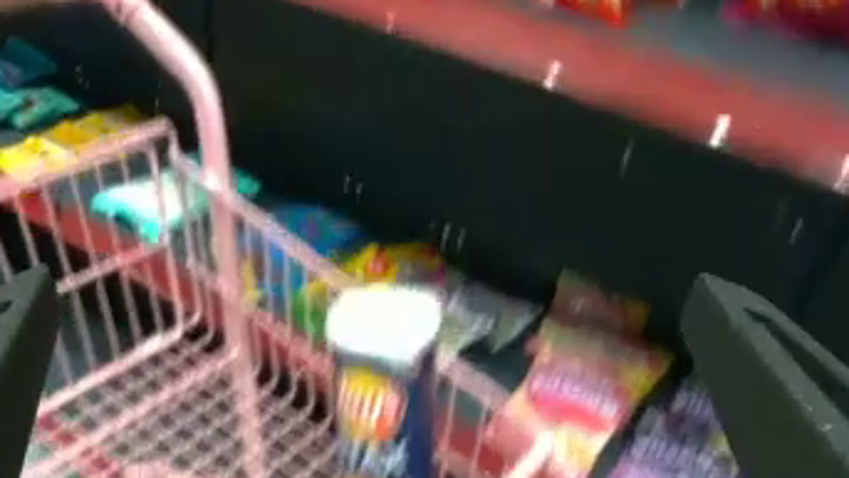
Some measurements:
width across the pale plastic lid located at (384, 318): 2.6in
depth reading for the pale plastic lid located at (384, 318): 18.7in
